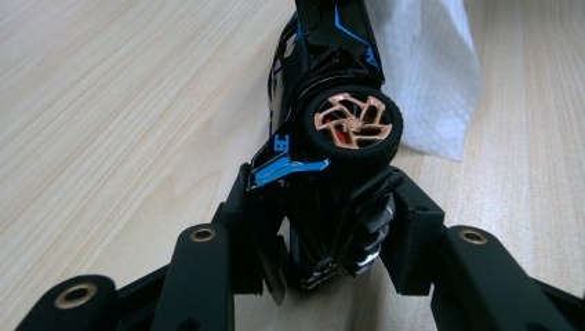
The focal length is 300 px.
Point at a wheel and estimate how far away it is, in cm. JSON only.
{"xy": [352, 117], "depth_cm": 7.4}
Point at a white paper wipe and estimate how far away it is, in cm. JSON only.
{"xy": [425, 82], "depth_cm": 15.2}
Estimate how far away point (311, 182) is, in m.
0.074
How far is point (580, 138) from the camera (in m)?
0.130
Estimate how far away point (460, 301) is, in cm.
6.1
